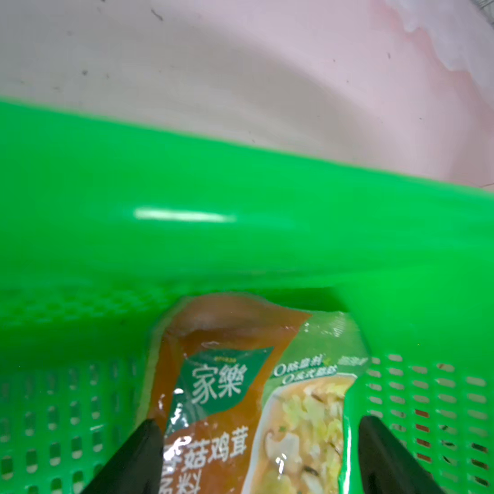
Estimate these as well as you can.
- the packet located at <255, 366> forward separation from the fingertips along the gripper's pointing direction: 1.2 inches
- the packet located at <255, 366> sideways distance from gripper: 0.1 inches to the left
